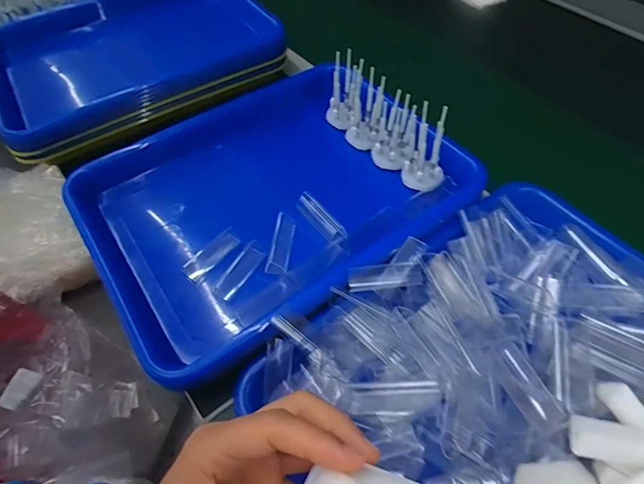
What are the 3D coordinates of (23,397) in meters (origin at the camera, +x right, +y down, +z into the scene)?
(-0.475, 0.247, 0.668)

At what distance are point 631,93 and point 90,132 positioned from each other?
0.638 meters

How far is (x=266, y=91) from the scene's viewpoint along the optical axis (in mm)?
454

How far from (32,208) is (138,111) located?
0.648 m

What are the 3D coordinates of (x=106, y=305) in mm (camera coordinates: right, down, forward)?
(-517, 152, 1003)

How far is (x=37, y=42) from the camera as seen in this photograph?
45.4cm

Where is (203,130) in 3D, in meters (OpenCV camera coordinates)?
(-0.121, -0.113, 0.428)

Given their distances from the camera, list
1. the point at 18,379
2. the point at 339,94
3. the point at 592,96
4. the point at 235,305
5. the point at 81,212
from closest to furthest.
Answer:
the point at 235,305 → the point at 81,212 → the point at 339,94 → the point at 592,96 → the point at 18,379

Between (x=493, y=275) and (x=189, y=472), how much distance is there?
0.866ft

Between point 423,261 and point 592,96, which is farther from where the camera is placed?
point 592,96

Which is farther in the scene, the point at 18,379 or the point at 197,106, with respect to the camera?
the point at 18,379

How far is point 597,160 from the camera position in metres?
0.572

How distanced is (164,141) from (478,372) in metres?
0.345

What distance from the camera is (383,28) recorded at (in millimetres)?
1576

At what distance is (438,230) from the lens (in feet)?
1.209

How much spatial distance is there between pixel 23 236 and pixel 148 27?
649mm

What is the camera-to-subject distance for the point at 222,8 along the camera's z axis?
0.716 m

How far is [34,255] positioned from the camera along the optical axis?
0.889 metres

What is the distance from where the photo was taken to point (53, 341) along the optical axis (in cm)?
72.6

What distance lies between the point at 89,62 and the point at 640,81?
28.71 inches

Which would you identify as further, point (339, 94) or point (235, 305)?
point (339, 94)

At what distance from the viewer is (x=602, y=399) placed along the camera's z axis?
0.816 ft

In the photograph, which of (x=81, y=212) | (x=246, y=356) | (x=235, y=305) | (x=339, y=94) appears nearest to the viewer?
(x=246, y=356)
